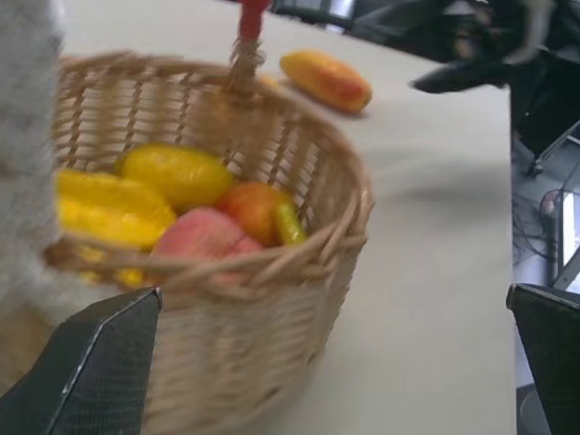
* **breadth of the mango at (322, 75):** 48 millimetres.
